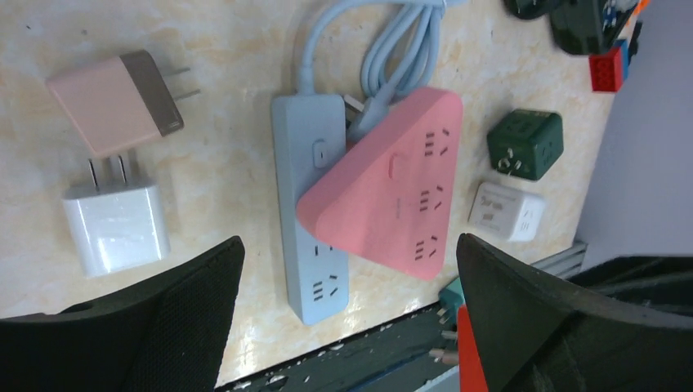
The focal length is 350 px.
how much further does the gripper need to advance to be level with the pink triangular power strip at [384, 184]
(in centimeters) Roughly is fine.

About 7 centimeters, forward only.

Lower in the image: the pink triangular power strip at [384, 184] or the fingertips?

The fingertips are lower in the image.

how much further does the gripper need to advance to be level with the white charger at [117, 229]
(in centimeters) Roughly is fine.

About 2 centimeters, forward only.

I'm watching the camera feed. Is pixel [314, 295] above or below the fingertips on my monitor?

In the image, pixel [314, 295] is below the fingertips.

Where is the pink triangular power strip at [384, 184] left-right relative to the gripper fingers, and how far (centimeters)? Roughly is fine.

Something like 2 centimeters right.

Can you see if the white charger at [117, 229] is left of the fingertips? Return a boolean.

true

